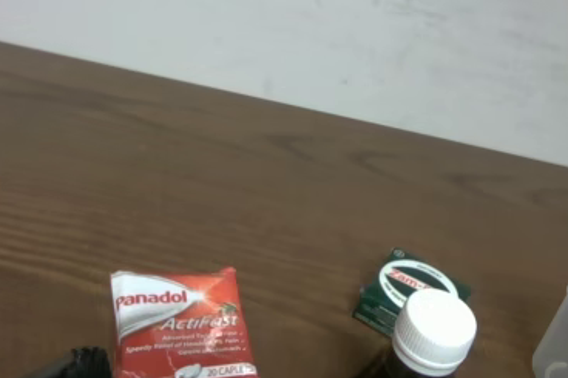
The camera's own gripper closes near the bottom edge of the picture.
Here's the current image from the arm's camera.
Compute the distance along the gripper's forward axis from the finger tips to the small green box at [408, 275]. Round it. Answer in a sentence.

I'd say 9 inches.

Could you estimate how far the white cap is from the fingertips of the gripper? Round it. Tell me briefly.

4 inches away.

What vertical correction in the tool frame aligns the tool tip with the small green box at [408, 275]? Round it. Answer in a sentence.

Go 5 inches down.

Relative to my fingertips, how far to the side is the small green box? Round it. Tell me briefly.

Looks like 2 inches right.

